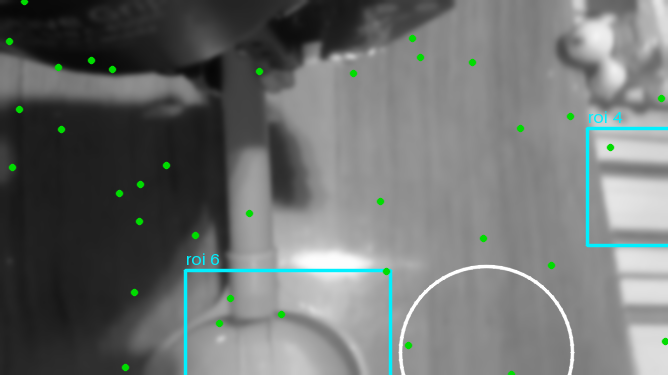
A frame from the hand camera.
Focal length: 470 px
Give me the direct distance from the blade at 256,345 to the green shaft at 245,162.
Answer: 84 millimetres
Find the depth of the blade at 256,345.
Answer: 209 millimetres
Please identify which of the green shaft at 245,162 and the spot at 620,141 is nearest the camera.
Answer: the green shaft at 245,162
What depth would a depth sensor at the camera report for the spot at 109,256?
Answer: 240 millimetres
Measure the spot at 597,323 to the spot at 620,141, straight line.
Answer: 118 millimetres
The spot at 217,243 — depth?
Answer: 249 millimetres
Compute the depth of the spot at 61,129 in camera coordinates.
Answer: 255 millimetres
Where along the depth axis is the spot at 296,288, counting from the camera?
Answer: 248 millimetres
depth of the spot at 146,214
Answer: 248 millimetres
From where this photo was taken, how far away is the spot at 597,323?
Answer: 267 millimetres
